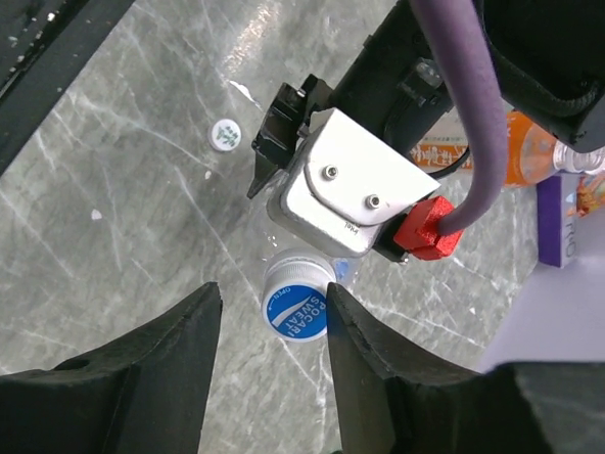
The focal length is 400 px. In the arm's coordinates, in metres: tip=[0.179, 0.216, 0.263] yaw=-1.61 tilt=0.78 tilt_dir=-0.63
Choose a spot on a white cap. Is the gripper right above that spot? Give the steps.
White cap: pixel (299, 275)
Where the gripper would land: (264, 288)
Gap right in the picture ≈ 0.013 m
Gap up in the picture ≈ 0.005 m
Picture right, in the arm's axes = (cos(yaw), sin(yaw)) = (cos(-1.61), sin(-1.61)) = (-0.039, -0.999)
Picture up, in the arm's axes = (-sin(yaw), cos(yaw)) = (0.999, -0.039)
Move = gap right · picture right + gap up · picture up = 0.013 · (-0.039, -0.999) + 0.005 · (0.999, -0.039) = (0.004, -0.013) m
Goal = tip + move = (0.179, 0.216) + (0.004, -0.013) = (0.183, 0.203) m
Distance to move = √(0.004² + (-0.013)²) = 0.014 m
Lined up (within 0.02 m)? 0.014 < 0.02, so yes
